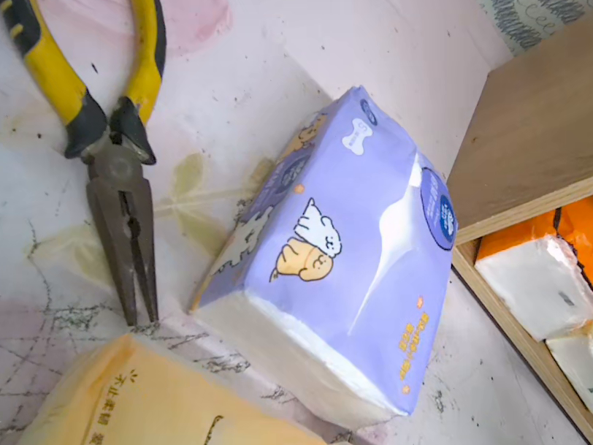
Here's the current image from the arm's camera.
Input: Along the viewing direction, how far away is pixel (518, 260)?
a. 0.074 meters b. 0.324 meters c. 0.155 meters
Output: b
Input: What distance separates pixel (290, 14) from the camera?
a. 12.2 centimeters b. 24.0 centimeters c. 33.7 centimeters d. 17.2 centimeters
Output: c
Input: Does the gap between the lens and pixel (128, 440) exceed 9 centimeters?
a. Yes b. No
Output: a
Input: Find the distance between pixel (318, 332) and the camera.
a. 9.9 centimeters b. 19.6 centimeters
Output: b
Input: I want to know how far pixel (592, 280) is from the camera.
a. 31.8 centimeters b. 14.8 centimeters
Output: a
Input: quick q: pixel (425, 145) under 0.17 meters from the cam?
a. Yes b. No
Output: b
